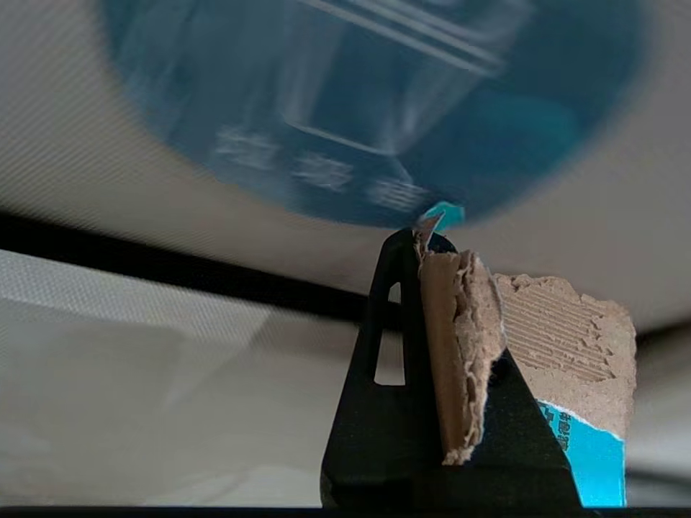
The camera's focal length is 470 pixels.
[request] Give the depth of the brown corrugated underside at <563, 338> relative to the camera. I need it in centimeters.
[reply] Along the camera's viewing axis, the brown corrugated underside at <563, 338> is 13.7 cm out.
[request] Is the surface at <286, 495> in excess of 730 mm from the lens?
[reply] No
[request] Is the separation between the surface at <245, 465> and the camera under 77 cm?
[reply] Yes
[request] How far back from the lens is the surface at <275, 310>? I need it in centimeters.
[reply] The range from the camera to the surface at <275, 310> is 16.0 cm.
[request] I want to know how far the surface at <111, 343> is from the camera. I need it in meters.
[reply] From the viewpoint of this photo, the surface at <111, 343> is 0.172 m away.
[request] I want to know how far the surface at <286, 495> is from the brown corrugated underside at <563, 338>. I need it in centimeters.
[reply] The vector from the surface at <286, 495> to the brown corrugated underside at <563, 338> has a length of 33.2 cm.
